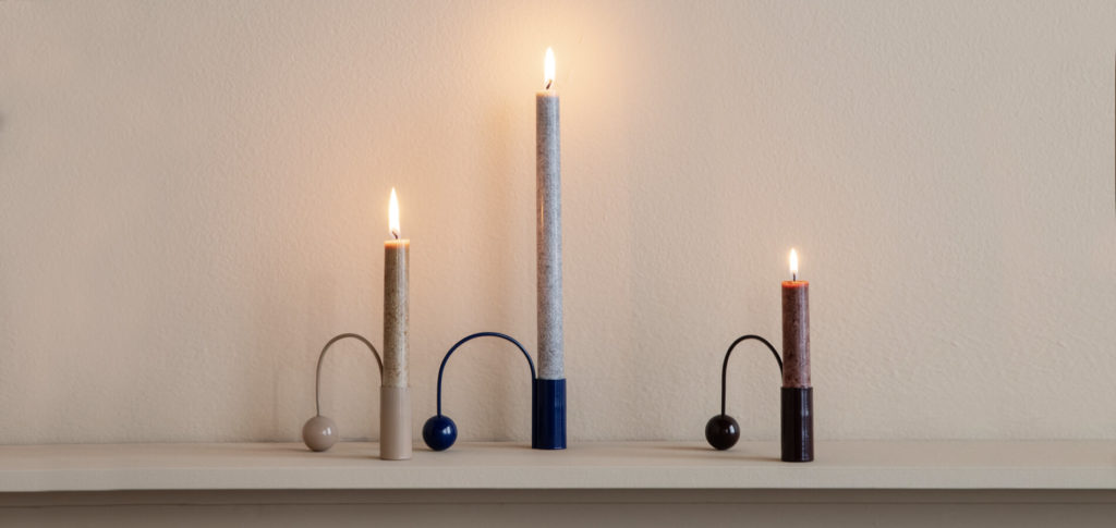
1. Set the gripper width for the blue candle holder at (449, 429): how wide is it?
14 cm
2. For a two-finger grasp, how wide is the tall grey candle at (548, 226)?
2 cm
3. Could a parallel gripper set to 6 cm close around the brown marbled candle at (796, 334)?
Yes
